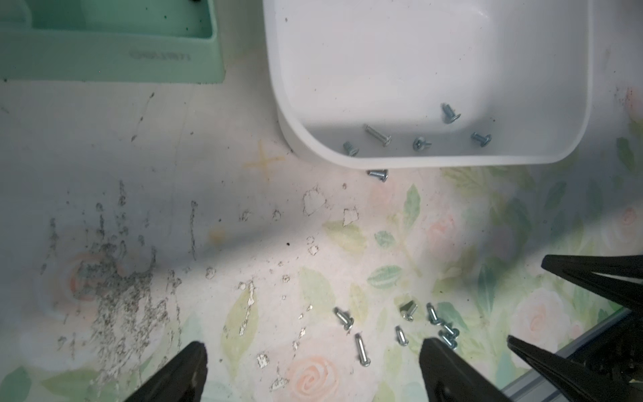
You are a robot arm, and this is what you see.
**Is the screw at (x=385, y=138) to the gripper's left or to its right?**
right

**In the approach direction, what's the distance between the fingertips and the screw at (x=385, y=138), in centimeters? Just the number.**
14.5

